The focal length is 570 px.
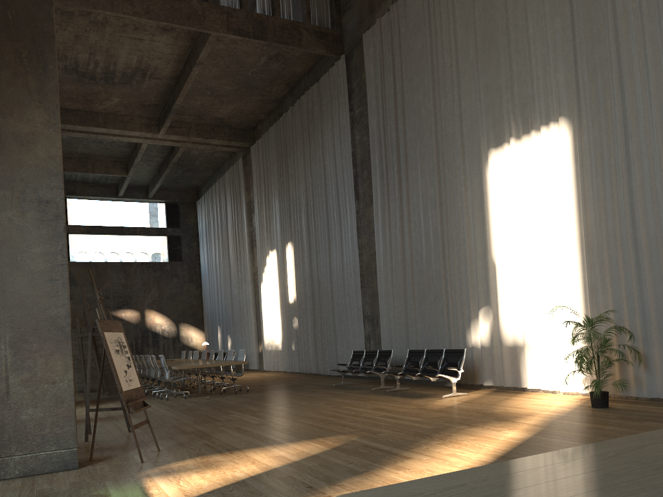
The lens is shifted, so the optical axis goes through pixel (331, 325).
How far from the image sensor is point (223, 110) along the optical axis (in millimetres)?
20011

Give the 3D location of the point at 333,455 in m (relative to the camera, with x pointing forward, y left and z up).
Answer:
(5.72, -0.02, -1.31)

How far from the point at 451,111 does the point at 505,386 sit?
5501mm

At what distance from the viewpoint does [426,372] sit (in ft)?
36.2

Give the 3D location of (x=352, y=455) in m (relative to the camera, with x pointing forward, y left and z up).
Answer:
(5.66, -0.21, -1.30)

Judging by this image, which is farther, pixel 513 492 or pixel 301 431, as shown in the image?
pixel 301 431

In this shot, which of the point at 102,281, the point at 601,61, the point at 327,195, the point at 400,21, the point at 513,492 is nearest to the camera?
the point at 513,492

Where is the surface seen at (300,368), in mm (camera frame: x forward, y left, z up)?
(18746, 1035, -1422)

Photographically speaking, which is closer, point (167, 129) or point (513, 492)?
point (513, 492)

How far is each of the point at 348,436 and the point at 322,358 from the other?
34.0 ft

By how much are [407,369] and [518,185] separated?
4125 millimetres

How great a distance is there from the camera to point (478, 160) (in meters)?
10.8

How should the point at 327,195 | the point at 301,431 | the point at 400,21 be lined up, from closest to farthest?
the point at 301,431 → the point at 400,21 → the point at 327,195

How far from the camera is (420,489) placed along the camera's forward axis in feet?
10.2

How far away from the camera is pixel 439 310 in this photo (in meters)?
12.0

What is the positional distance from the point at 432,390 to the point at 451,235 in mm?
3154

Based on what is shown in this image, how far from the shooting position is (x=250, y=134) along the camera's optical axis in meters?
21.9

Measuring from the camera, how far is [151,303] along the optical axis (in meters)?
29.2

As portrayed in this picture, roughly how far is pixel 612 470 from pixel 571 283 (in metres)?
6.27

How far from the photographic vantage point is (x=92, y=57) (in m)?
15.8

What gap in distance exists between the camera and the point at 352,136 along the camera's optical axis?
50.1 feet

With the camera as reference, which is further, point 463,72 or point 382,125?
point 382,125

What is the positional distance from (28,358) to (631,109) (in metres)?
8.31
